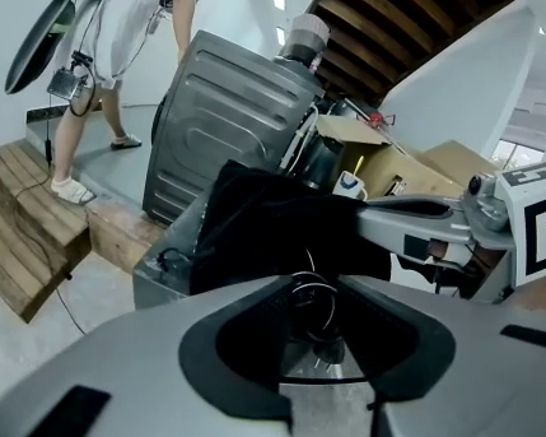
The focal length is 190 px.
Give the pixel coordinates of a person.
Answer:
[136, 8]

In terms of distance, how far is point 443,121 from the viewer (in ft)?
3.130

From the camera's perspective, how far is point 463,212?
0.110m

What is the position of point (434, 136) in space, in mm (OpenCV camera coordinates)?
(1206, -589, 1029)

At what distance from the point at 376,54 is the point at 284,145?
6.266 ft

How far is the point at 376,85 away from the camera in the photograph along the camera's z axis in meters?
1.741

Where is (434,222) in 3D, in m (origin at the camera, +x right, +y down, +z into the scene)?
(0.120, 0.008, 0.114)

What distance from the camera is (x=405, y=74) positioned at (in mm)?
1330

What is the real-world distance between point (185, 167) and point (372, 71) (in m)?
2.264

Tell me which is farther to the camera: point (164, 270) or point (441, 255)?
point (164, 270)

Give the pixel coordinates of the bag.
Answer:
(275,224)

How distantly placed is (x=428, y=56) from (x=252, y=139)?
6.372 ft

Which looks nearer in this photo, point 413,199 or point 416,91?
point 413,199

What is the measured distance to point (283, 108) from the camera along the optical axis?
619mm

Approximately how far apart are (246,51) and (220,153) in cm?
38.7

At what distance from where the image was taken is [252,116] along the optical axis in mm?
645

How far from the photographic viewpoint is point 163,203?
88.5 centimetres

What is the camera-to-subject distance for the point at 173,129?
694mm

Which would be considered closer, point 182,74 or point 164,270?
point 164,270
